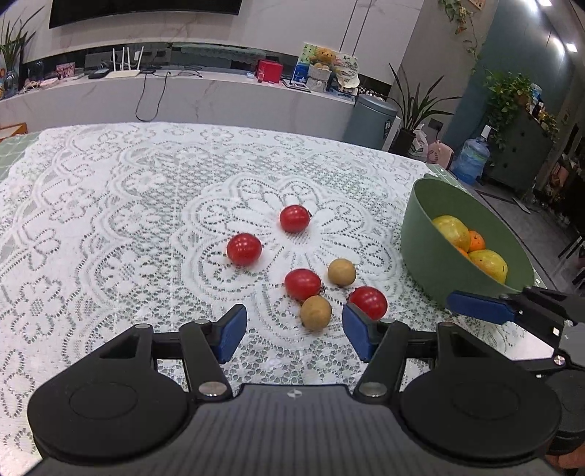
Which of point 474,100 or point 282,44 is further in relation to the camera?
point 474,100

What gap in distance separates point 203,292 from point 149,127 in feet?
1.227

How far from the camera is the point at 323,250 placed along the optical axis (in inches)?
11.41

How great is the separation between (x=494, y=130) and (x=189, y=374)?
2.831 m

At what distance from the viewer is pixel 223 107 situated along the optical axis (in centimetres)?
133.6

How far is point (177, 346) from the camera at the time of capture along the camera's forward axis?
0.088 metres

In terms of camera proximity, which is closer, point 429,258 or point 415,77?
point 429,258

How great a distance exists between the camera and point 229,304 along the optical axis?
214 millimetres

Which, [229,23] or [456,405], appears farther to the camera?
[229,23]

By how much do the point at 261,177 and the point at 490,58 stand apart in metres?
2.648

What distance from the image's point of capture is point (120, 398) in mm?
47

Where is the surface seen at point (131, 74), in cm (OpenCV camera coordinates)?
(-87.5, -91.3, 106.2)

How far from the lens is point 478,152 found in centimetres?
187.5

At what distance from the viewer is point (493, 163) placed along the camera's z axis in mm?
2059

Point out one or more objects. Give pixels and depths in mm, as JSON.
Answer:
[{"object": "red tomato", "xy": [368, 301], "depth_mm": 222}]

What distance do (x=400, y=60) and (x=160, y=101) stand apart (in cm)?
163.7

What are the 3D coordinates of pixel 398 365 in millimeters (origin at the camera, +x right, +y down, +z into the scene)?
(31, 35, 70)

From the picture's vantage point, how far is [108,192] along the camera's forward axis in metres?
0.268
